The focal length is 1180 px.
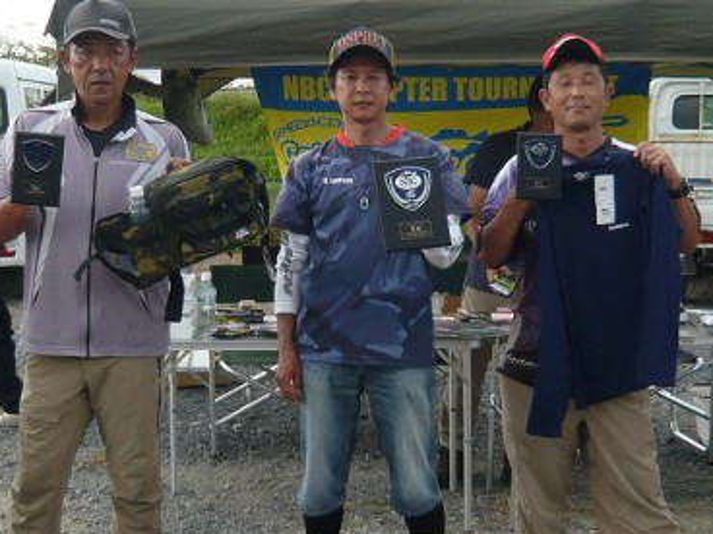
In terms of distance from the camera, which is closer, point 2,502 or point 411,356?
point 411,356

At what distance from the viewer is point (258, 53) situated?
4501 millimetres

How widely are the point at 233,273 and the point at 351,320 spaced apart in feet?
7.92

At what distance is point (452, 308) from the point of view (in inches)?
210

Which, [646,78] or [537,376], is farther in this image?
[646,78]

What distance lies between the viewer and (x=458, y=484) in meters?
5.17

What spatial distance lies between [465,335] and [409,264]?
1.38 meters

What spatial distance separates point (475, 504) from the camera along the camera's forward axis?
4970mm

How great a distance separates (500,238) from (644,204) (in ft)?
1.35

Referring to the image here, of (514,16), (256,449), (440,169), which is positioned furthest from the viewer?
(256,449)

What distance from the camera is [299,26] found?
447cm

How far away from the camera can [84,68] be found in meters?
3.27

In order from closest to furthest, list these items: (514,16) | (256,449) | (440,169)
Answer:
1. (440,169)
2. (514,16)
3. (256,449)

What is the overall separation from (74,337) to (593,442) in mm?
1532

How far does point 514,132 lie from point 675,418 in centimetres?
253

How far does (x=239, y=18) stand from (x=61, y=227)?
1517 millimetres

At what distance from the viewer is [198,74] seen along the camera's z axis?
231 inches

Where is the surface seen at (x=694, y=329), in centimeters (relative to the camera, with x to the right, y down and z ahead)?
(141, 26, 493)

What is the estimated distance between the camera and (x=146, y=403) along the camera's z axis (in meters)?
3.36

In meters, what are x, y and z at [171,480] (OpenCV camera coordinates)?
(-0.80, 0.92, 5.12)

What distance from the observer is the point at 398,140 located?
10.9 feet

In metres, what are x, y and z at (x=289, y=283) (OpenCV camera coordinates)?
(-0.19, 0.05, 3.35)
